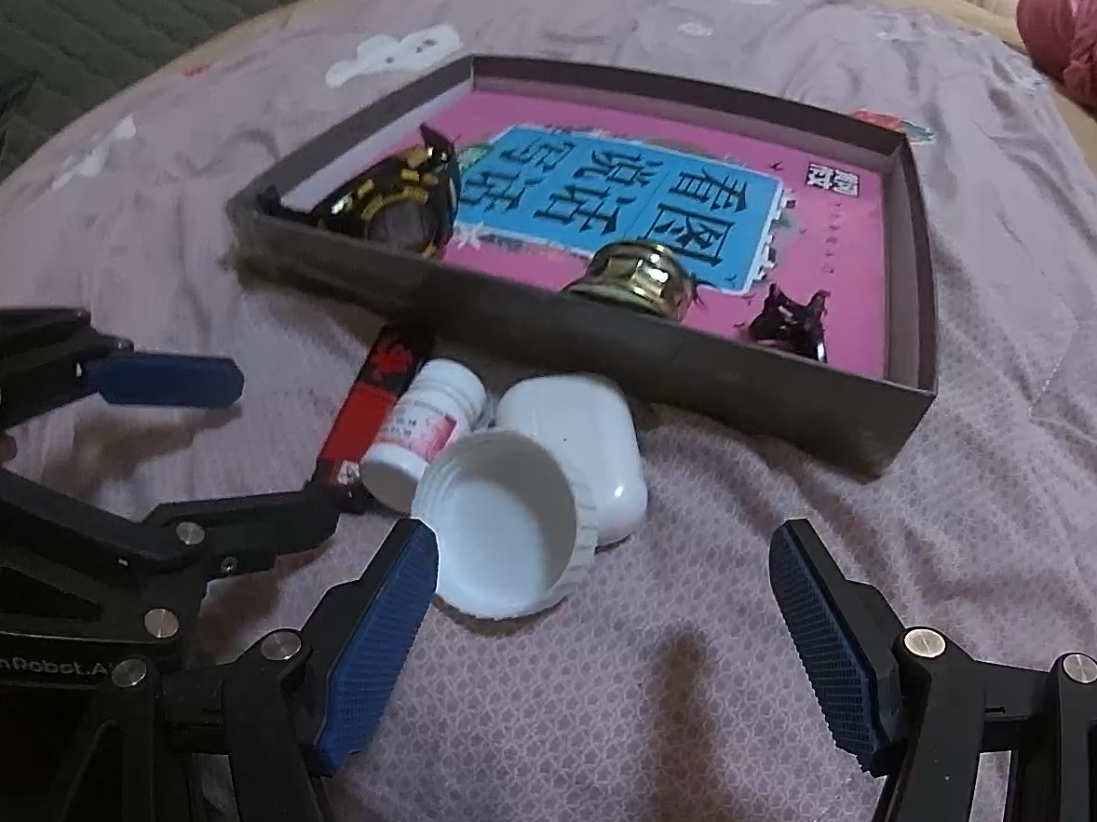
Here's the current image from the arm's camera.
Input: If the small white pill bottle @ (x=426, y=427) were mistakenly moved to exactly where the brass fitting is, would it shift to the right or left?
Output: Right
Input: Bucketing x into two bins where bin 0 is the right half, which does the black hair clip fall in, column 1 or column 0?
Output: Column 0
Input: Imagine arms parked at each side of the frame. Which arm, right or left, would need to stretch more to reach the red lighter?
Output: Right
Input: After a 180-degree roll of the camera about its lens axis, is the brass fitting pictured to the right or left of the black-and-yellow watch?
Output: Left
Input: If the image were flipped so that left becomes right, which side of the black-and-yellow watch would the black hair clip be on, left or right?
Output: Left
